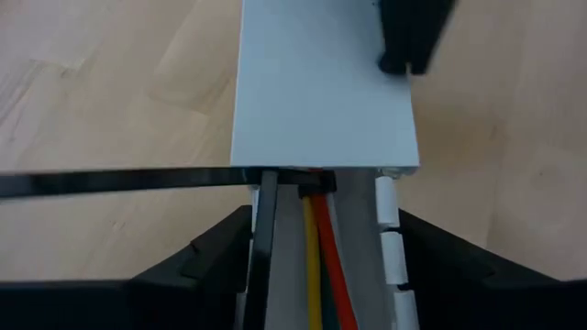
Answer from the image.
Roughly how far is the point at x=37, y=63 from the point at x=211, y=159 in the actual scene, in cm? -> 12.0
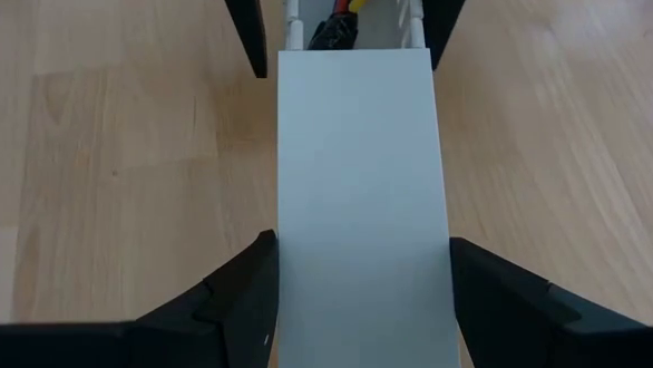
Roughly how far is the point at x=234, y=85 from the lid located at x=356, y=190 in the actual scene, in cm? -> 10.0
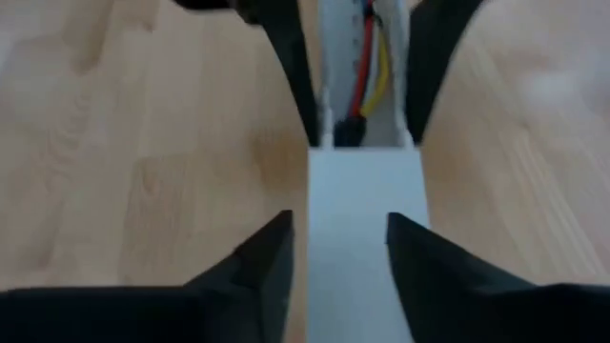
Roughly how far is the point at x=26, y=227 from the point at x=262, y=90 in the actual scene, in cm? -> 17.5
